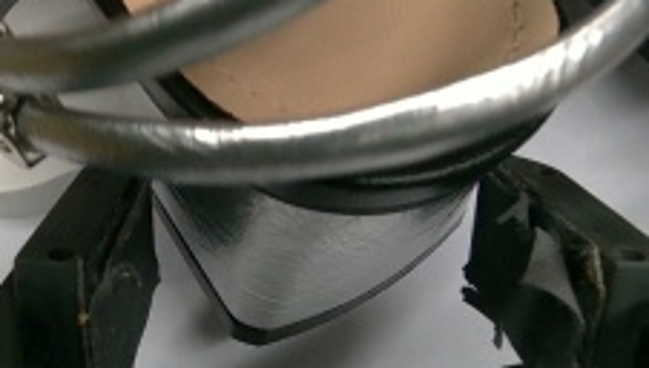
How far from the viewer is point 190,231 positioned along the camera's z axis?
0.091m

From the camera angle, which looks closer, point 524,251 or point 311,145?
point 311,145

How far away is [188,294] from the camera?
0.121m

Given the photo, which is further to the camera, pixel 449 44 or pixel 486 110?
pixel 449 44

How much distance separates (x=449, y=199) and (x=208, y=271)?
0.132 ft

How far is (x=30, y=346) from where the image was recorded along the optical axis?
0.065 meters

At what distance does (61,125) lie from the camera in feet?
0.199

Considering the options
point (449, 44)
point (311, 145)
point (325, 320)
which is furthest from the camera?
point (325, 320)

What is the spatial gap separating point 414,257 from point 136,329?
0.132ft

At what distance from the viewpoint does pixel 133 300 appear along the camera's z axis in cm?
8.1

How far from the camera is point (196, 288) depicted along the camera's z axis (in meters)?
0.122

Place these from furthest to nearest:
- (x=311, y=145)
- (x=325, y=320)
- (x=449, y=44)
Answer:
(x=325, y=320) > (x=449, y=44) > (x=311, y=145)

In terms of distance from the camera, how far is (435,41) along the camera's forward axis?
2.92 inches

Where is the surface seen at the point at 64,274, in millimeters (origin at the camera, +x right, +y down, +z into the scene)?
(-28, 10, 64)

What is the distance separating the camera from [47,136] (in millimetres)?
62

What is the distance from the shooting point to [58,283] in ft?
0.209

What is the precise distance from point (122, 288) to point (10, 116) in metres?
0.025

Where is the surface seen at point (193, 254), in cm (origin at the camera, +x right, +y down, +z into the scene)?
(-2.1, 1.1, 9.6)

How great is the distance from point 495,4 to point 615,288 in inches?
1.40

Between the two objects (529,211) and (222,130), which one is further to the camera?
(529,211)

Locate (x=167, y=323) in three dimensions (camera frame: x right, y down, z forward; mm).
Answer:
(-30, 27, 118)

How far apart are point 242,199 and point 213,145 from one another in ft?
0.062
